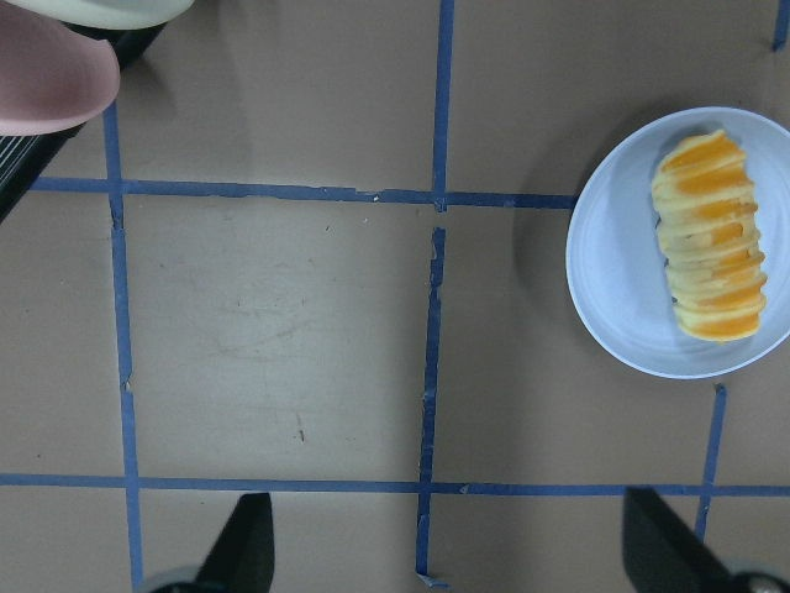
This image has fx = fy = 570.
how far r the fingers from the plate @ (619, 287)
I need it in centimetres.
33.3 cm
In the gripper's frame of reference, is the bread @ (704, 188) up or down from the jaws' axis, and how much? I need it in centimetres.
10.6 cm up
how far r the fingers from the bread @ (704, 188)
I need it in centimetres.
33.1 cm
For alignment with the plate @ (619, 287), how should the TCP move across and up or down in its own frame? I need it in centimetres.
15.7 cm to the right, 3.4 cm up
